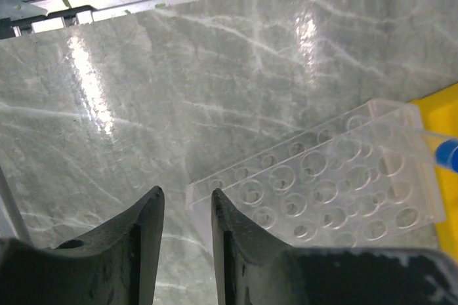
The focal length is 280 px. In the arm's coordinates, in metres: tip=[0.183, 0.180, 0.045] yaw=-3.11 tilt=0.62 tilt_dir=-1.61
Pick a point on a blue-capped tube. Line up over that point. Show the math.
Blue-capped tube: at (456, 154)
Where the gripper would land: (187, 168)
Error right in the image ≈ 0.099 m
Error up in the image ≈ 0.031 m
Image right, in the arm's axes = (cos(yaw), sin(yaw)) = (cos(-3.11), sin(-3.11)) = (-1.000, -0.032)
Image up, in the arm's axes = (-sin(yaw), cos(yaw)) = (0.032, -1.000)
Move = error right × image right + error up × image up = 0.099 × (-1.000, -0.032) + 0.031 × (0.032, -1.000) = (-0.098, -0.034) m
Target = tip + move = (0.183, 0.180) + (-0.098, -0.034) = (0.085, 0.146) m
Distance to move = √((-0.098)² + (-0.034)²) = 0.104 m
Lined up to begin with (within 0.02 m)? 0.104 ≥ 0.02, so no
